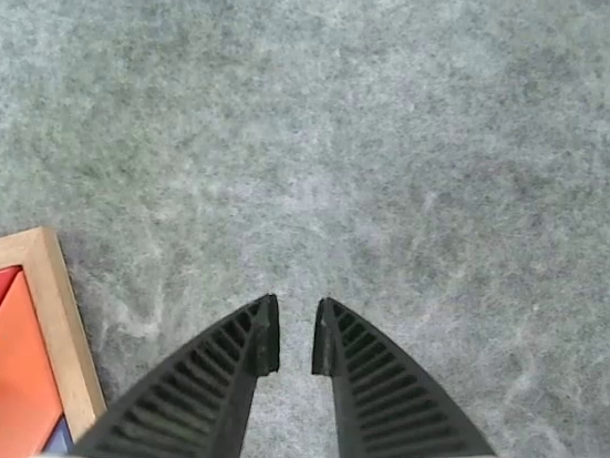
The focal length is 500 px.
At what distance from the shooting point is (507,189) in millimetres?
174

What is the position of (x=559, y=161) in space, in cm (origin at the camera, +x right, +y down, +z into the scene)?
(8.9, -2.4, 17.4)

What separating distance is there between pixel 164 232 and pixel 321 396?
79 mm

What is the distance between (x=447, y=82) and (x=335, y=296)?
85 millimetres

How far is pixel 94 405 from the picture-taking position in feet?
0.552

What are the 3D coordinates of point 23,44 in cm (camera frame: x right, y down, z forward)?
(-9.9, -6.5, 18.0)

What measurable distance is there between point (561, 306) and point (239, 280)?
0.369 feet

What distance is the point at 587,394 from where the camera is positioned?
0.170 meters

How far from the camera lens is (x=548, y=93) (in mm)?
175

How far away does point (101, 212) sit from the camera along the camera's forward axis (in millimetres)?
177

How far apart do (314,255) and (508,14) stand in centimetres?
10.9

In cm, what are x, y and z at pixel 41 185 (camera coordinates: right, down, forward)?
(-9.2, -1.5, 17.8)

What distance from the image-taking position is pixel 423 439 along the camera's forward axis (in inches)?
3.34

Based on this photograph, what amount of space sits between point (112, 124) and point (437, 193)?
0.117 metres

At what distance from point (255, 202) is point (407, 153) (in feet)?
0.186

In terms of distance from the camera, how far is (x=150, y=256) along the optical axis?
6.92 inches

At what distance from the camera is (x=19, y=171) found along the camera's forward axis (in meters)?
0.179

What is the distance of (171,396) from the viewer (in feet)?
0.304
